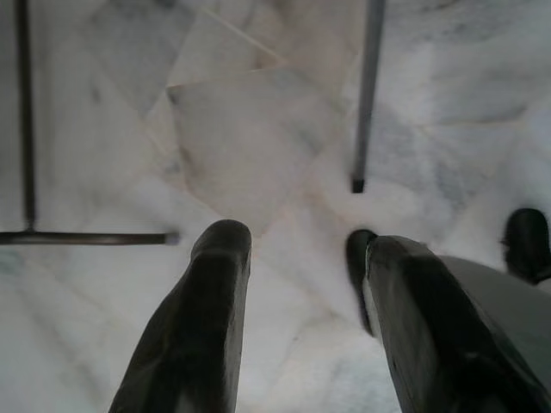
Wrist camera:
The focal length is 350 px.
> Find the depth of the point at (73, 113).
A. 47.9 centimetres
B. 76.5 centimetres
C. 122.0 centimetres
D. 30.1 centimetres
B. 76.5 centimetres
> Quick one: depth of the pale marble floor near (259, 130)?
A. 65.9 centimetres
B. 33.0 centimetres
A. 65.9 centimetres
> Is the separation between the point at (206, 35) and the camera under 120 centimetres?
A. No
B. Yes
B. Yes
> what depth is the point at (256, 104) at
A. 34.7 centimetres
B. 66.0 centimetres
B. 66.0 centimetres
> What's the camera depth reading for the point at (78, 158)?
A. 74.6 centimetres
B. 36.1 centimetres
A. 74.6 centimetres
